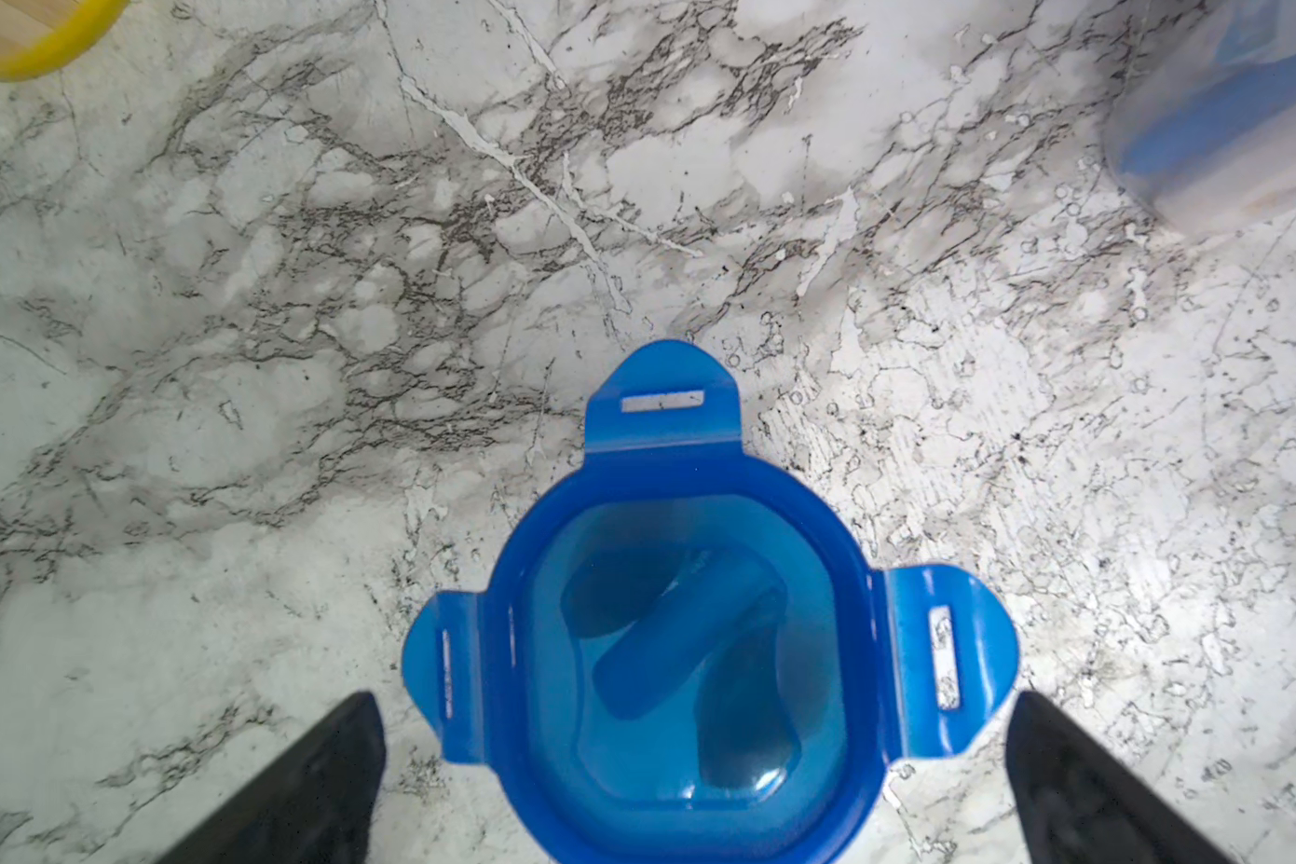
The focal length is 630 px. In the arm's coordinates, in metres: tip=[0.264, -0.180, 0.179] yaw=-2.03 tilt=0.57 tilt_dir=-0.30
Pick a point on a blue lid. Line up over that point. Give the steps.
Blue lid: pixel (688, 681)
Going straight down, the gripper lands at: (694, 658)
Offset right in the picture ≈ -0.001 m
Offset up in the picture ≈ -0.005 m
Picture right, in the arm's axes = (cos(yaw), sin(yaw)) = (cos(-2.03), sin(-2.03)) = (-0.443, -0.896)
Picture up, in the arm's axes = (-sin(yaw), cos(yaw)) = (0.896, -0.443)
Move = offset right * picture right + offset up * picture up = -0.001 * (-0.443, -0.896) + (-0.005) * (0.896, -0.443) = (-0.004, 0.003) m
Goal = tip + move = (0.264, -0.180) + (-0.004, 0.003) = (0.260, -0.177) m
Length of the move = sqrt((-0.004)^2 + 0.003^2) = 0.005 m
Lined up to begin with (within 0.02 m)? 0.005 < 0.02, so yes
